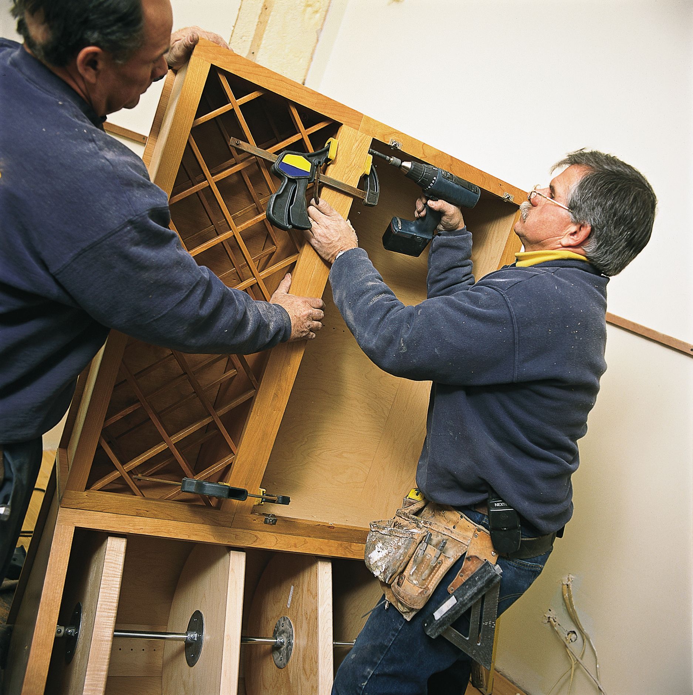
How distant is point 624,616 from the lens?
6.92ft

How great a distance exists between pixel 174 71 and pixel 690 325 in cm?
210

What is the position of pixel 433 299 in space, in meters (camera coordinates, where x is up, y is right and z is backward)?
(0.11, 0.21, -1.34)

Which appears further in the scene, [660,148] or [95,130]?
[660,148]

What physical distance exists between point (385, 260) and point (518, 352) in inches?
33.9

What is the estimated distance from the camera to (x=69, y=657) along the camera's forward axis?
150 cm

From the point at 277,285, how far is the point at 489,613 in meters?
1.02

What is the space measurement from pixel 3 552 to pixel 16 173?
769mm

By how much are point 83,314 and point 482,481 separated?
37.5 inches

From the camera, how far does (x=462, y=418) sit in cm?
136

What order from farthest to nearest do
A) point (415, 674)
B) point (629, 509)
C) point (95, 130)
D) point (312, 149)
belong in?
point (629, 509) > point (312, 149) > point (415, 674) > point (95, 130)

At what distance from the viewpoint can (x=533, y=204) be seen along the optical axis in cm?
157

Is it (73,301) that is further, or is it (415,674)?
(415,674)

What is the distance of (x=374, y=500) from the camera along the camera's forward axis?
2137 millimetres

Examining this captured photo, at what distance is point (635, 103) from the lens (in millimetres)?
2389

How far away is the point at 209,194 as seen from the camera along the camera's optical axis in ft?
5.71

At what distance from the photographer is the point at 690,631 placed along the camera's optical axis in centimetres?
205

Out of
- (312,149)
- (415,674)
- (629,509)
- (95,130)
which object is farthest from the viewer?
(629,509)

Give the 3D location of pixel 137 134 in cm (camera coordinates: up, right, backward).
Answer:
(91, -89, -242)

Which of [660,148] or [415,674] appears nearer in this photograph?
[415,674]

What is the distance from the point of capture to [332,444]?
206 cm

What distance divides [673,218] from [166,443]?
84.3 inches

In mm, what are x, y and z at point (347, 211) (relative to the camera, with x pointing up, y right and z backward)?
(381, 2, -1594)
